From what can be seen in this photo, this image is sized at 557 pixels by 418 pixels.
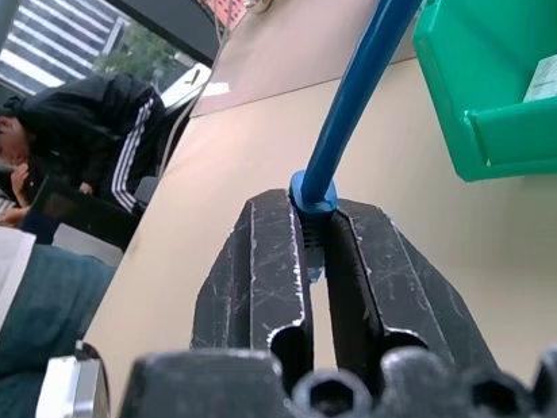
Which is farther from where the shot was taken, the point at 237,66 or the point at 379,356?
the point at 237,66

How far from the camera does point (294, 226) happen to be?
0.081m

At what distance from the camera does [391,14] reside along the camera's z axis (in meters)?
0.070

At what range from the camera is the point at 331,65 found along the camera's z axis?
43.8cm

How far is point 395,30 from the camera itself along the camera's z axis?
71 mm

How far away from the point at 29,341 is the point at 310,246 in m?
0.782

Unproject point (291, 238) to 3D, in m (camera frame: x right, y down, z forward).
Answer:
(0.002, 0.004, 0.078)

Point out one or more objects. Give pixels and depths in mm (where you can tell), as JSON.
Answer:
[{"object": "table", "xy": [208, 227]}, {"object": "blue cable", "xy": [385, 25]}, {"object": "bin", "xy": [548, 133], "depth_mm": 189}]

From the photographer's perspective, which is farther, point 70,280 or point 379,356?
point 70,280

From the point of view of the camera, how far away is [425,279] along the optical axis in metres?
0.071

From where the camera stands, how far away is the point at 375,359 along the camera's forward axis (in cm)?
6.4

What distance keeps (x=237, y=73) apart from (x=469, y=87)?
1.528ft

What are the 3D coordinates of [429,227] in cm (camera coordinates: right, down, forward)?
(7.5, 0.9, 26.5)

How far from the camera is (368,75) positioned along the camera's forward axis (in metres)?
0.075

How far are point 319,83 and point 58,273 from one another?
0.552m

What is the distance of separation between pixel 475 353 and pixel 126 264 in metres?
0.749

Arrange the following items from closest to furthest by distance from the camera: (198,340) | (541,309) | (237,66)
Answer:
(198,340) < (541,309) < (237,66)

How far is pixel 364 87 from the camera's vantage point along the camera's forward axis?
7.6cm
